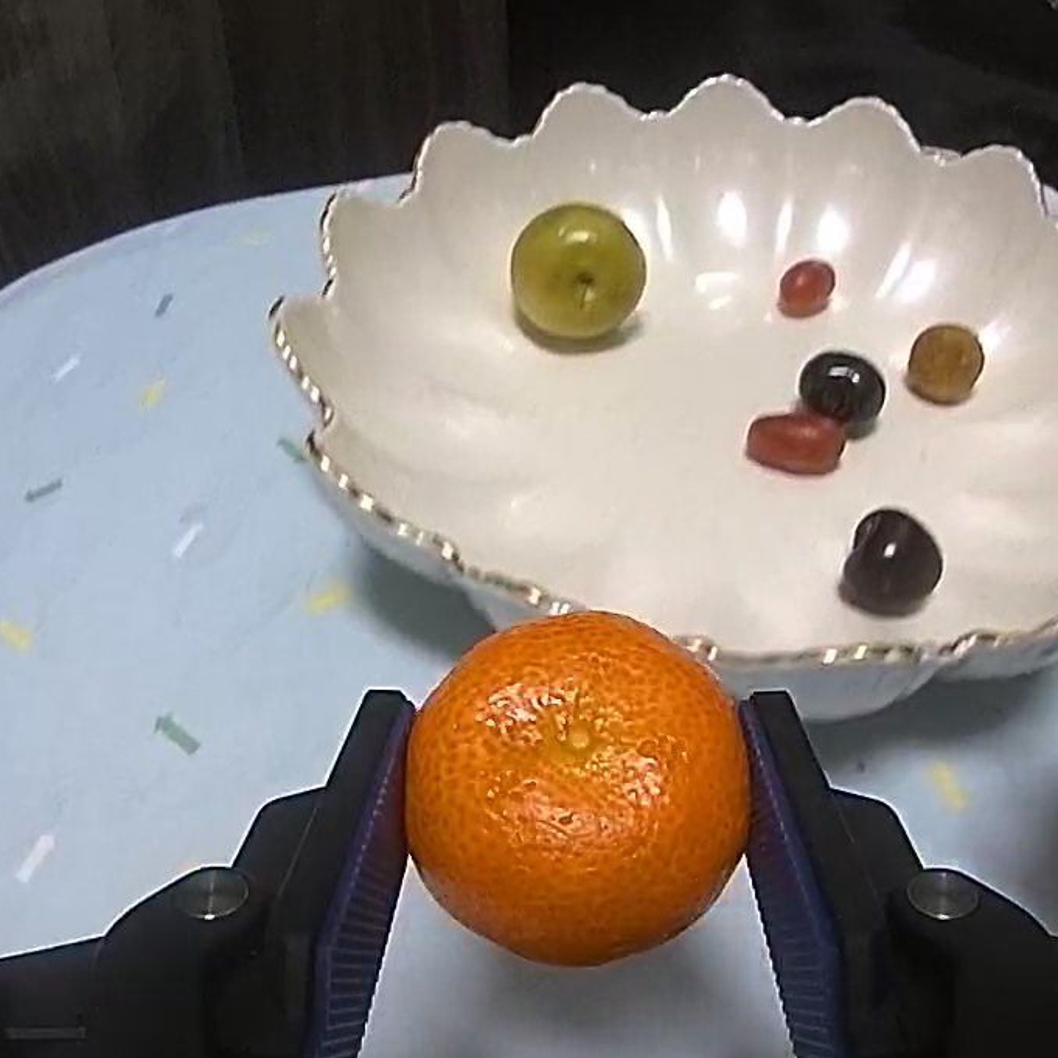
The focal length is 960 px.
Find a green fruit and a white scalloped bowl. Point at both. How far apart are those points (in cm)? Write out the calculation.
Green fruit: pixel (572, 260), depth: about 32.0 cm
White scalloped bowl: pixel (538, 477), depth: about 29.7 cm
Difference across the image: about 7.5 cm
Depth difference = 32.0 - 29.7 = 2.3 cm
Straight-line distance = sqrt(difference across the image^2 + depth difference^2) = sqrt(7.5^2 + 2.3^2) = 7.8 cm
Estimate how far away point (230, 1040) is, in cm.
6.4
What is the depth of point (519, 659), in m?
0.111
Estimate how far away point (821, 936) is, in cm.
7.7
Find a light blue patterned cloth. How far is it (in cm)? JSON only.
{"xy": [140, 619], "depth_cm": 25.9}
